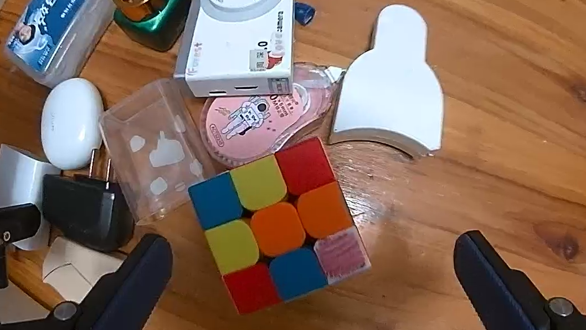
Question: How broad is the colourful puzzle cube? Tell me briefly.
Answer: 5.2 centimetres, roughly.

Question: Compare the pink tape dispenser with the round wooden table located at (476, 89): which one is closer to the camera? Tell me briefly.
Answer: Closer: the pink tape dispenser

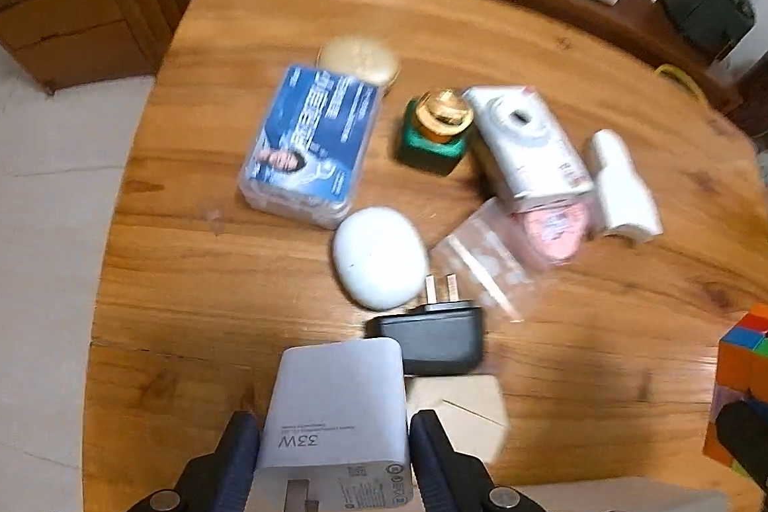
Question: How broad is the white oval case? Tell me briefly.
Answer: 5.2 centimetres, roughly.

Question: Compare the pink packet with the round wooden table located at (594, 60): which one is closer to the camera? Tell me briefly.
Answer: Closer: the pink packet

